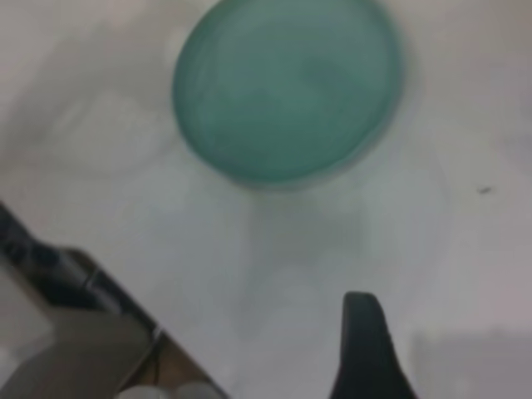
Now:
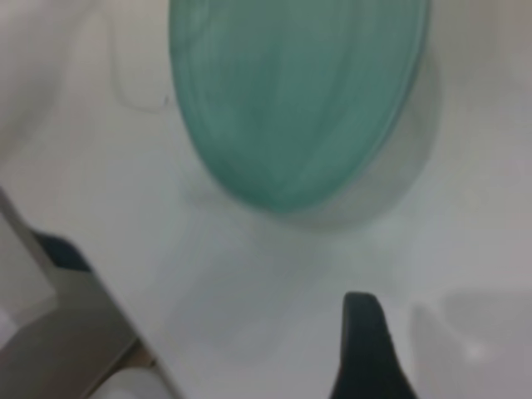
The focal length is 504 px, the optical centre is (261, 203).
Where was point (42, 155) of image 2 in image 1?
[50, 177]
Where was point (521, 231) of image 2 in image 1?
[468, 193]
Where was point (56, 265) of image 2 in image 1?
[52, 304]
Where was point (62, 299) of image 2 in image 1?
[60, 335]
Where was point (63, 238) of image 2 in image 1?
[75, 246]
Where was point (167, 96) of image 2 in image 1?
[160, 115]
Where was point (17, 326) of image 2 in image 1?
[18, 362]
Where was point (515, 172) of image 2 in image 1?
[459, 146]
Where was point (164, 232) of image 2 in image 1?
[166, 230]
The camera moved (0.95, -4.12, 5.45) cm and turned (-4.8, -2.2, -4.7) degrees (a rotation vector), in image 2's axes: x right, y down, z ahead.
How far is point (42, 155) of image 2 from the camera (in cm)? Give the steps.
Same point in image 1: (50, 177)
Lens distortion: small
With the camera's turn undone = (50, 177) rotated by (4.8, 2.2, 4.7) degrees = (75, 119)
Parallax in y = 119 − 155 = -36 px
Pixels from centre = 119 − 203 = -84 px
Depth = (focal length × move down − pixels from centre × move ahead) ÷ parallax = (504 × (-4.12) − (-84) × 5.45) ÷ (-36) = (-2076.48 − (-457.8)) ÷ (-36) = -1618.68 ÷ (-36) = 45.0 cm
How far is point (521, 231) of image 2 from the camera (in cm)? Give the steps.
Same point in image 1: (468, 193)
Lens distortion: small
With the camera's turn undone = (468, 193) rotated by (4.8, 2.2, 4.7) degrees = (494, 168)
Parallax in y = 168 − 231 = -63 px
Pixels from centre = 168 − 203 = -35 px
Depth = (focal length × move down − pixels from centre × move ahead) ÷ parallax = (504 × (-4.12) − (-35) × 5.45) ÷ (-63) = (-2076.48 − (-190.75)) ÷ (-63) = -1885.73 ÷ (-63) = 29.9 cm
